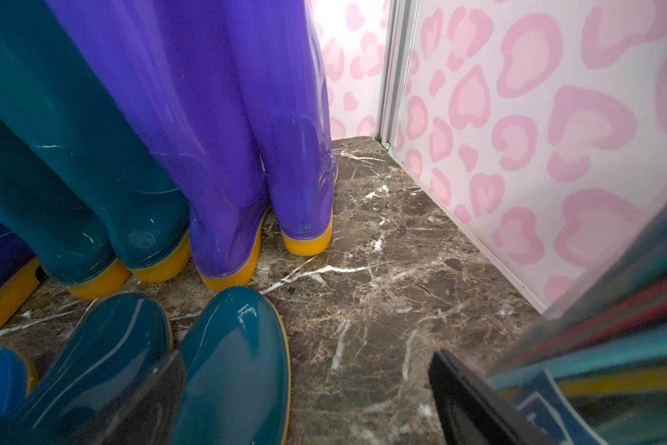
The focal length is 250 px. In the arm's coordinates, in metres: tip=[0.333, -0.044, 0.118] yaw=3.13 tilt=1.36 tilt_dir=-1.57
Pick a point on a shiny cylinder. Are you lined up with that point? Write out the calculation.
Shiny cylinder: pixel (590, 346)
Where the gripper would land if lowered straight down: below the image
Offset right in the image ≈ 0.120 m
Offset up in the image ≈ 0.009 m
Image right, in the arm's axes = (cos(yaw), sin(yaw)) = (cos(3.13), sin(3.13)) = (-1.000, 0.012)
Image up, in the arm's axes = (-sin(yaw), cos(yaw)) = (-0.012, -1.000)
Move = offset right * image right + offset up * image up = 0.120 * (-1.000, 0.012) + 0.009 * (-0.012, -1.000) = (-0.120, -0.008) m
Goal = tip + move = (0.333, -0.044) + (-0.120, -0.008) = (0.213, -0.052) m
Distance to move = sqrt((-0.120)^2 + (-0.008)^2) = 0.120 m
Lined up (within 0.02 m)? 0.120 >= 0.02, so no
